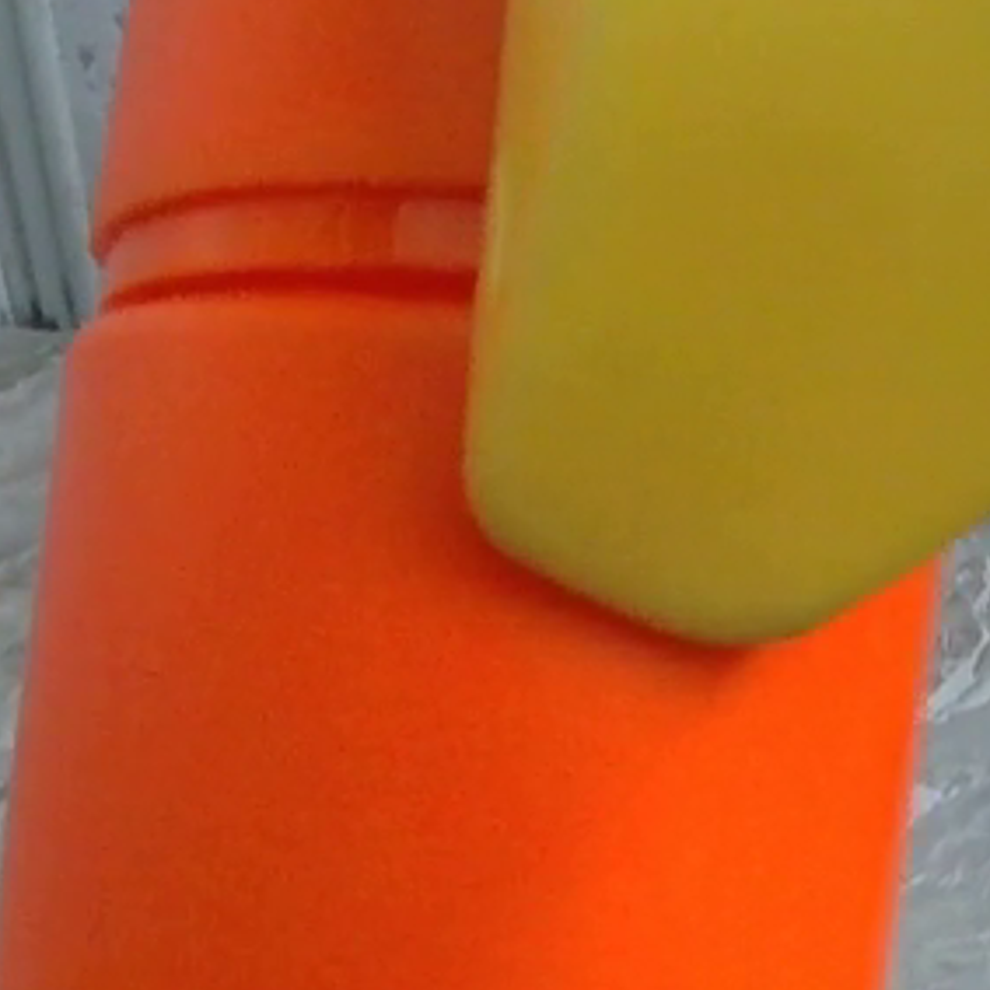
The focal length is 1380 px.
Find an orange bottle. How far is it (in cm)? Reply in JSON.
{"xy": [442, 914], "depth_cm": 6.5}
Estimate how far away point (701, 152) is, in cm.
4.9
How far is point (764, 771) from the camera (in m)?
0.066
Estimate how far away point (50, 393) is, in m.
0.695
